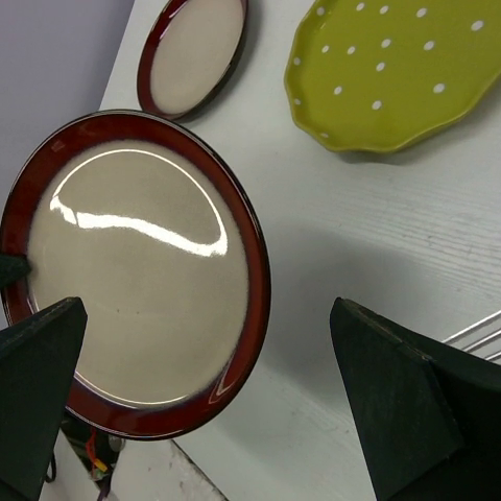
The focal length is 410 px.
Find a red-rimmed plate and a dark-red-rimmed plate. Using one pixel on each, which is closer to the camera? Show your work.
Red-rimmed plate: pixel (105, 135), depth: about 25.5 cm
Dark-red-rimmed plate: pixel (193, 47), depth: about 52.9 cm
Depths: 25.5 < 52.9
Answer: red-rimmed plate
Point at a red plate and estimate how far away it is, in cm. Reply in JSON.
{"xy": [149, 423], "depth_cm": 24.8}
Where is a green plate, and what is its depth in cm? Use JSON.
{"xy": [383, 72], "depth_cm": 33.6}
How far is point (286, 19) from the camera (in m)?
0.435
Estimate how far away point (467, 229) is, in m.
0.280
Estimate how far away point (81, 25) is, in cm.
67.9
